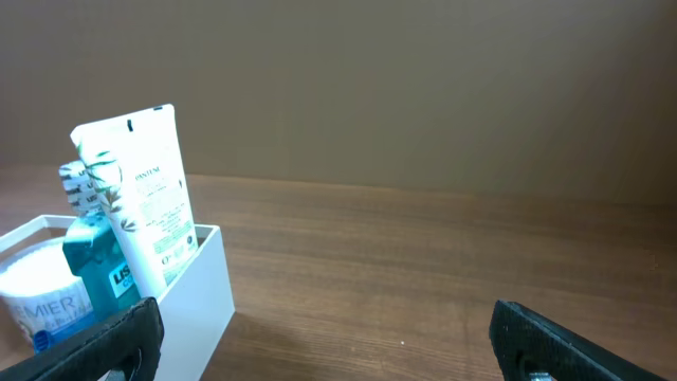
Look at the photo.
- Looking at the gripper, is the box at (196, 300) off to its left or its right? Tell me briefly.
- Confirmed: left.
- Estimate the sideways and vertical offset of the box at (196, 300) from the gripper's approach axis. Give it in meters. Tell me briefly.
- Go 0.111 m to the left and 0.121 m down.
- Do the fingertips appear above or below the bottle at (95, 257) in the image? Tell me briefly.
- The fingertips appear below the bottle at (95, 257) in the image.
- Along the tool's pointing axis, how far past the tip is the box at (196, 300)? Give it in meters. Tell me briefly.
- 0.138 m in the pointing direction.
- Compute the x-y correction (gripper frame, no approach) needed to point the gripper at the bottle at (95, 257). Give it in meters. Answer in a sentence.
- It's 0.170 m to the left and 0.072 m down in the gripper's frame.
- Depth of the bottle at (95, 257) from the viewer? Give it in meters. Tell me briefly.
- Depth: 0.240 m.
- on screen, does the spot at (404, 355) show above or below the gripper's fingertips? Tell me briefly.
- The spot at (404, 355) appears below the gripper's fingertips in the image.
